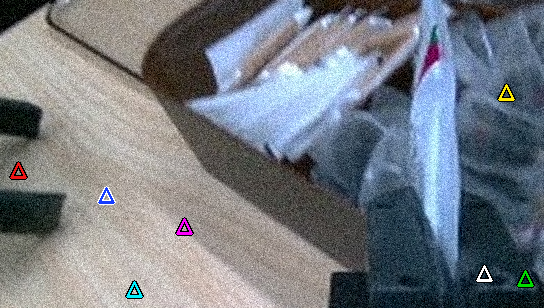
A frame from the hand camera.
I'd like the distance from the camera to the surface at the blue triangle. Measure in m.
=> About 0.359 meters.
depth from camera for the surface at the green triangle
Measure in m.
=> That's 0.072 meters.
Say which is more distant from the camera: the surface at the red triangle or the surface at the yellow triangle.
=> That's the surface at the red triangle.
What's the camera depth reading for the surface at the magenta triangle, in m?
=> Roughly 0.320 meters.
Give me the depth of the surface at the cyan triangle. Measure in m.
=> Estimated at 0.303 meters.
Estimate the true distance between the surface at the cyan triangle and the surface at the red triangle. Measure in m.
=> Approximately 0.147 meters.
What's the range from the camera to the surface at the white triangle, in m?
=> Maybe 0.075 meters.
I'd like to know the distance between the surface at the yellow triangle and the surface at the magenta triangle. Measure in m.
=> Somewhere around 0.177 meters.
